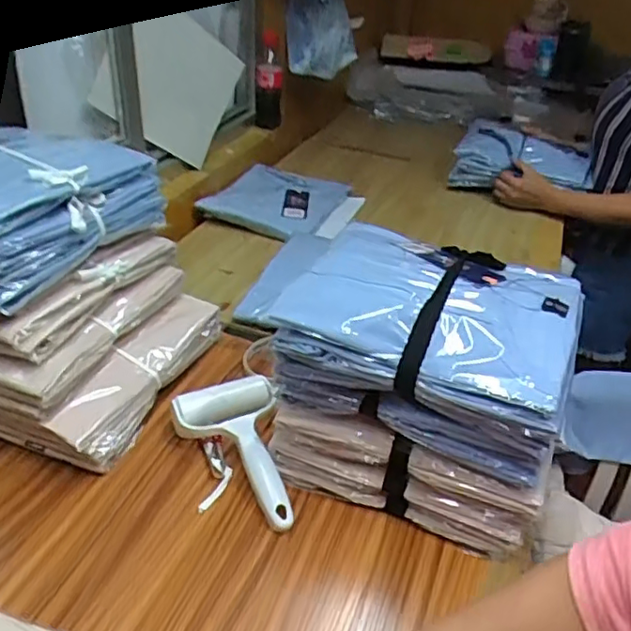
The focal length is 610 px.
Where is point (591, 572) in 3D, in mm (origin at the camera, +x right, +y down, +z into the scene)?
(160, 149, 355)

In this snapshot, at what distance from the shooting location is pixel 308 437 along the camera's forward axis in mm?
603

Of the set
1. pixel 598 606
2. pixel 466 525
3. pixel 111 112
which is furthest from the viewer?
pixel 111 112

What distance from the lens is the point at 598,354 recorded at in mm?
1325

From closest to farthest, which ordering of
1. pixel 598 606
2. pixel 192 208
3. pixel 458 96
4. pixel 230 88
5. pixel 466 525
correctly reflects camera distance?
pixel 598 606, pixel 466 525, pixel 192 208, pixel 230 88, pixel 458 96

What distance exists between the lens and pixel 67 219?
2.032 ft

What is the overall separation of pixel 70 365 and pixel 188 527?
0.655ft

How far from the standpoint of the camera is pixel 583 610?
0.352m

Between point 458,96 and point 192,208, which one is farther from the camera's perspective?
point 458,96

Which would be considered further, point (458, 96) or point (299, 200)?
point (458, 96)

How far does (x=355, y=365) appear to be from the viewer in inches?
20.97

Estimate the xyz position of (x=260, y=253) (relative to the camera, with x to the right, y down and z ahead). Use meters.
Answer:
(-0.096, -0.109, 1.072)

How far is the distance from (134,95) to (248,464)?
63.3 centimetres

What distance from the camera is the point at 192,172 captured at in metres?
1.106

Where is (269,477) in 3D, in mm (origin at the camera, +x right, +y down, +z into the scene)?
(-46, 162, 613)

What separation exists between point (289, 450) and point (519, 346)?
25.2 centimetres

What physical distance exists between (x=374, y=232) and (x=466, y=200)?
637 millimetres

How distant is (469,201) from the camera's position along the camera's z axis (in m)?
1.231

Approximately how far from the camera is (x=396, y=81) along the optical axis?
1712mm

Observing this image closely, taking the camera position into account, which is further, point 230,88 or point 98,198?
point 230,88

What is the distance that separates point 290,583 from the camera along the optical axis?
566mm

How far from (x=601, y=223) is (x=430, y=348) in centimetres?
80.6

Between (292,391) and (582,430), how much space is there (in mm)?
620
